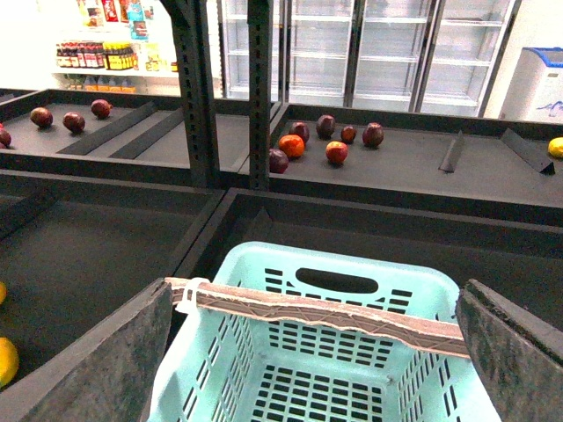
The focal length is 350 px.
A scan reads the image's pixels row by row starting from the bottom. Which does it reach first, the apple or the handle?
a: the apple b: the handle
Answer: b
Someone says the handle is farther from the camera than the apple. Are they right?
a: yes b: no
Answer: b
